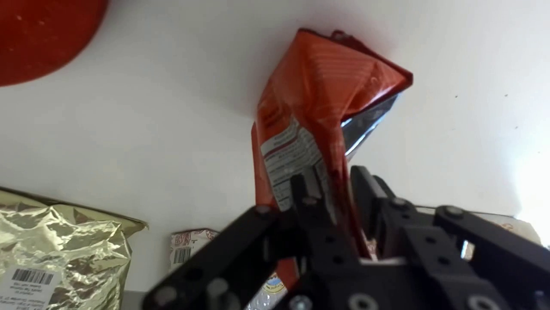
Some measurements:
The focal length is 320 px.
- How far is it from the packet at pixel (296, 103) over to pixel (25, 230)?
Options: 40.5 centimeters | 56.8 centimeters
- 40.5 centimeters
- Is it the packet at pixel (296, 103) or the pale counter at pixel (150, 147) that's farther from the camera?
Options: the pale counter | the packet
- the pale counter
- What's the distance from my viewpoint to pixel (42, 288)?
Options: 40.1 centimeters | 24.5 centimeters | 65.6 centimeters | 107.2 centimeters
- 40.1 centimeters
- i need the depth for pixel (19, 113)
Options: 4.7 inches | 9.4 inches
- 9.4 inches
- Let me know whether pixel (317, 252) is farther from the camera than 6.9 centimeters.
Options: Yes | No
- Yes
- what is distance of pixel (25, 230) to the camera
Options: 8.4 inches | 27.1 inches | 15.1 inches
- 15.1 inches
